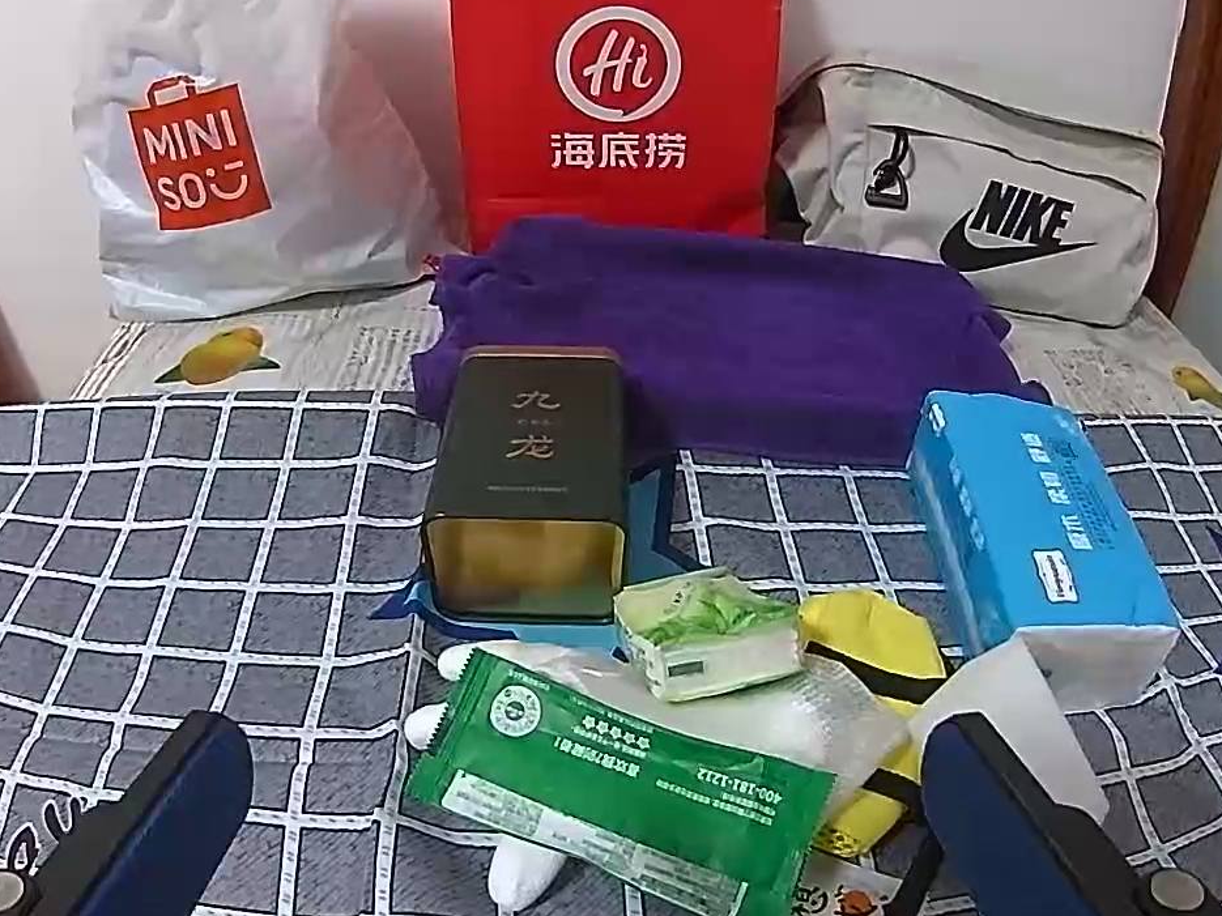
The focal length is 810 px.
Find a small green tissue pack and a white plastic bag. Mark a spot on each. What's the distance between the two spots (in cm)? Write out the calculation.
Small green tissue pack: at (709, 635), depth ≈ 25.8 cm
White plastic bag: at (225, 93), depth ≈ 40.3 cm
Gap in the image plane ≈ 38.3 cm
Depth gap = 40.3 - 25.8 = 14.5 cm
Distance = √(gap in the image plane² + depth gap²) = √(38.3² + 14.5²) = 41.0 cm
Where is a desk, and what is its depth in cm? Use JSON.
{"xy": [107, 524], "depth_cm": 36.9}
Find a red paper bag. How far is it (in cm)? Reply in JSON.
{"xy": [617, 67], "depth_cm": 49.5}
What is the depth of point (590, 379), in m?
0.365
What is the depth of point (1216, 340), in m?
0.658
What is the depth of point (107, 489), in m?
0.384
